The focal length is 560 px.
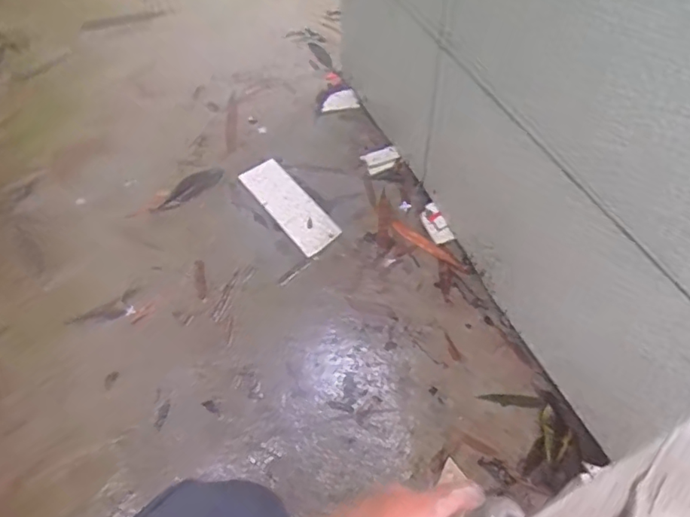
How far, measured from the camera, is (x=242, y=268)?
0.994 metres

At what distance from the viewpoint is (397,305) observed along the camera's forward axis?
0.907m

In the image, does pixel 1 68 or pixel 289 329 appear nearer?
pixel 289 329

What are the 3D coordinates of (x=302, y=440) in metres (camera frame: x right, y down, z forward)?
(-0.060, 0.259, 0.788)

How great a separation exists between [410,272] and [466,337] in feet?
0.490

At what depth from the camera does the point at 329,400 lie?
0.814 meters

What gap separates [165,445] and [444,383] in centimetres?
41.5

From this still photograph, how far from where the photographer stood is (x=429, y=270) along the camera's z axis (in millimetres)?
948

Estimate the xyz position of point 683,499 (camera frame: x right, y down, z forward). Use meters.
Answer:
(0.102, 0.073, 0.170)

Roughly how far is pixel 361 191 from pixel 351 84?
0.909 feet

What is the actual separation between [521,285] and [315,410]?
1.155 ft

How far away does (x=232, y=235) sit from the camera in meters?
1.034

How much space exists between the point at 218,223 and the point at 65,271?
33.8 cm

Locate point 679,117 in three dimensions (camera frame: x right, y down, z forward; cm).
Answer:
(27.8, -11.7, 46.9)

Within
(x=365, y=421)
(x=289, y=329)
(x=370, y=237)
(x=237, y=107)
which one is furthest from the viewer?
(x=237, y=107)

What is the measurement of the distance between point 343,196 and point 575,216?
1.704 ft

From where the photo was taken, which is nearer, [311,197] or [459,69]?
[459,69]

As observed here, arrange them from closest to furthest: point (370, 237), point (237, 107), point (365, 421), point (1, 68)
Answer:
point (365, 421)
point (370, 237)
point (237, 107)
point (1, 68)

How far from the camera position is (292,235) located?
39.95 inches

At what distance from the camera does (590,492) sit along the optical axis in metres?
0.174

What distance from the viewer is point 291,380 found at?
836mm

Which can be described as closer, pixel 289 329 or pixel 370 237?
pixel 289 329

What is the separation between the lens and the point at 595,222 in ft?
2.012
